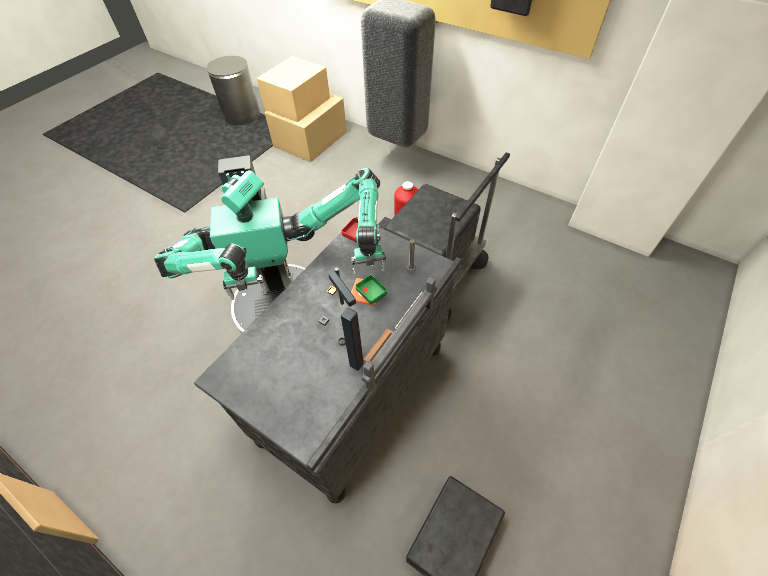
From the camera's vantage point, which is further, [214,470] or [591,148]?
[591,148]

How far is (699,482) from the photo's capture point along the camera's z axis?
2134 mm

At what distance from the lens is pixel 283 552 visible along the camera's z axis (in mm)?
2073

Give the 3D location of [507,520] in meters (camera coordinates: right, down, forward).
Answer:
(0.612, 1.153, 2.136)

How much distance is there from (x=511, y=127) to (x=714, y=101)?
1.322m

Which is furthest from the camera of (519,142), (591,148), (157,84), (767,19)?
(157,84)

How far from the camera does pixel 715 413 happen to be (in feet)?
7.624

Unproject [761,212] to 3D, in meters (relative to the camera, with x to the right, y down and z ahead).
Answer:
(2.418, -0.484, 2.760)

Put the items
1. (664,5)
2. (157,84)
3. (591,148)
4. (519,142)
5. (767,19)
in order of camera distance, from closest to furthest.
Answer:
(767,19) < (664,5) < (591,148) < (519,142) < (157,84)

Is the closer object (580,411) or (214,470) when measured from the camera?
(214,470)

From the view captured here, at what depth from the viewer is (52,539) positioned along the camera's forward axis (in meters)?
1.804

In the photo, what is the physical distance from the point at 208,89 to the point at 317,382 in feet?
13.774

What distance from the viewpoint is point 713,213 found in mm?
2928

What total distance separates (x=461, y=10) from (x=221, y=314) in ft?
8.535

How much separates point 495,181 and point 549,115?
103.0 cm

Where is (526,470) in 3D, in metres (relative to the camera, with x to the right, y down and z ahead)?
(0.752, 0.963, 2.274)

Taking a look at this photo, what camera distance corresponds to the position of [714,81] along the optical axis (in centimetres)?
221.7

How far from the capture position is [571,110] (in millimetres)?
2985

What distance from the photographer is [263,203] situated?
81.12 inches

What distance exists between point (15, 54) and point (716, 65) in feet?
20.965

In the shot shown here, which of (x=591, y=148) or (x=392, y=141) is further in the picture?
(x=392, y=141)

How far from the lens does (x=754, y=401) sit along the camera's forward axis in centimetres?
202.2

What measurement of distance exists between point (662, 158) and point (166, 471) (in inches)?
132.68
